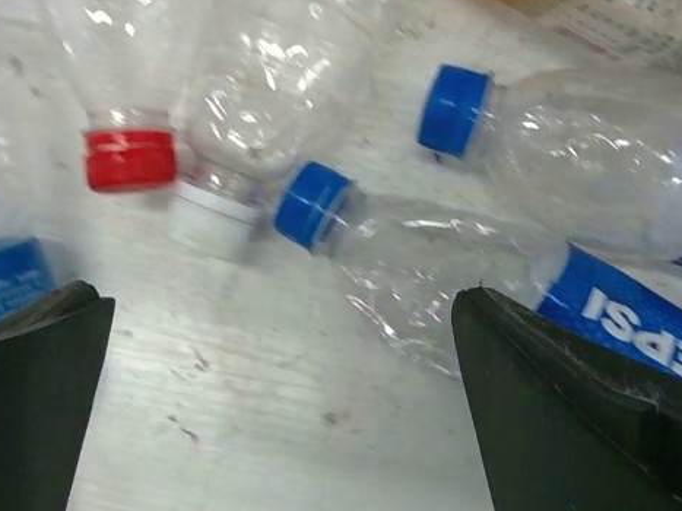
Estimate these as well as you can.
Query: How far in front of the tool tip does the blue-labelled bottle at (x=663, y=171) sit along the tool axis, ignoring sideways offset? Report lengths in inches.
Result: Around 2.2 inches forward.
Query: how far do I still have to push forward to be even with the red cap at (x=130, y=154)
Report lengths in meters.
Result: 0.075 meters in the pointing direction.
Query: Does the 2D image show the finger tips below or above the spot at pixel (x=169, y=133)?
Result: The finger tips appear below the spot at pixel (x=169, y=133) in the 2D image.
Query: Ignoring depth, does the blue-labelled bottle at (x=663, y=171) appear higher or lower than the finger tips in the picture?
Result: The blue-labelled bottle at (x=663, y=171) is higher in the picture.
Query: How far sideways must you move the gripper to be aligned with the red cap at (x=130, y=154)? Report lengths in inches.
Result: 2.0 inches to the left, roughly.
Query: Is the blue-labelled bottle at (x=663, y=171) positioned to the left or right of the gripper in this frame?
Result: The answer is right.
